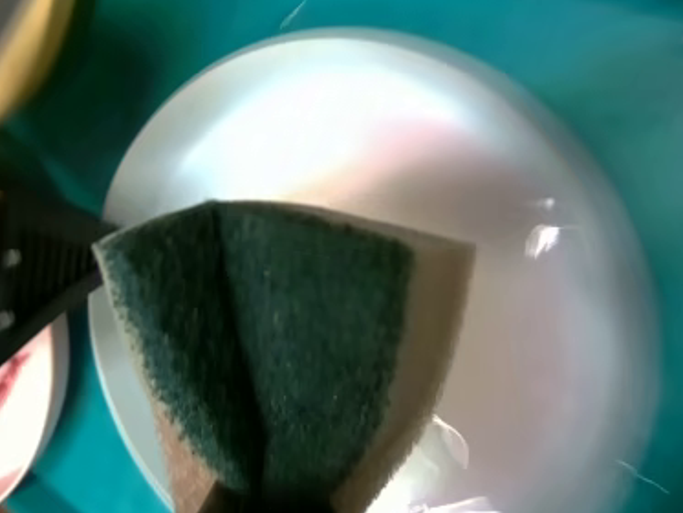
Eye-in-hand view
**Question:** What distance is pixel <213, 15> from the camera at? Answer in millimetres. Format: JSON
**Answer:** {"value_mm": 223}

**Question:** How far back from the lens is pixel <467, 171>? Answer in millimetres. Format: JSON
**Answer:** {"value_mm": 192}

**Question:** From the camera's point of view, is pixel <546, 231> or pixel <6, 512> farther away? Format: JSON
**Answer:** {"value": "pixel <6, 512>"}

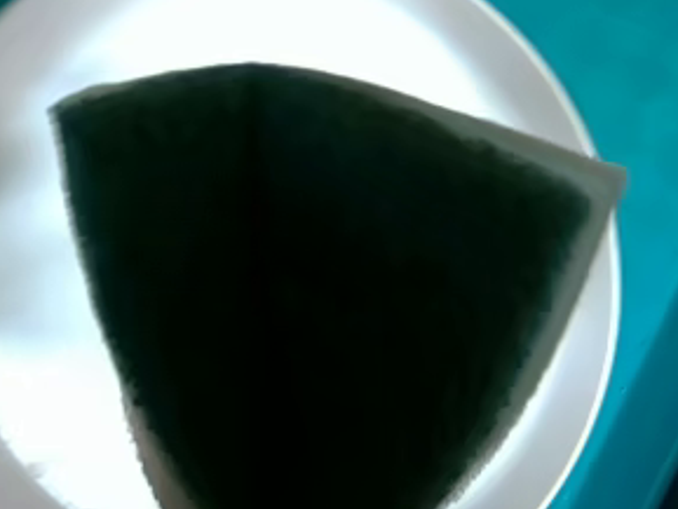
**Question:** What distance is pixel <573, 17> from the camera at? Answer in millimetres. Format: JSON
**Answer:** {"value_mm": 214}

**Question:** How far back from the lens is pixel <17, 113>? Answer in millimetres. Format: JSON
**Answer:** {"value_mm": 210}

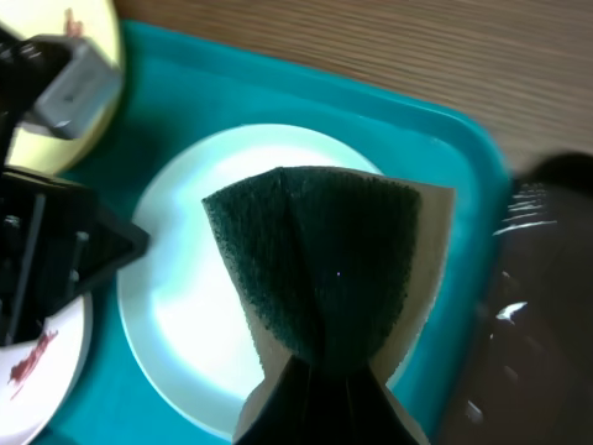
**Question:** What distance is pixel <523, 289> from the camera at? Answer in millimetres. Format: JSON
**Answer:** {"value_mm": 220}

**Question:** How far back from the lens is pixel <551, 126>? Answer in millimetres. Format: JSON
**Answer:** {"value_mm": 225}

